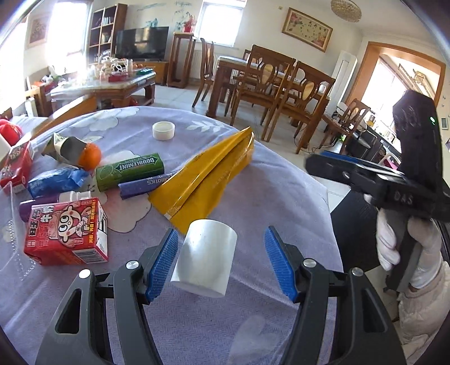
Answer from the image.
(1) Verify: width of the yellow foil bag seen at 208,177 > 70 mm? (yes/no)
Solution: No.
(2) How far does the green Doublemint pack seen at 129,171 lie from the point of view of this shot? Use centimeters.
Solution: Maybe 16.1 cm.
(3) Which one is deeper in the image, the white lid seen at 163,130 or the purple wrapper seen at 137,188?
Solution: The farther one is the white lid.
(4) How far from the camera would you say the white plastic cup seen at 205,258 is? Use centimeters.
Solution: The camera is 9.8 cm from the white plastic cup seen at 205,258.
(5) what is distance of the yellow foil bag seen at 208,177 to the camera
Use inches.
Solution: The yellow foil bag seen at 208,177 sits about 6.6 in away.
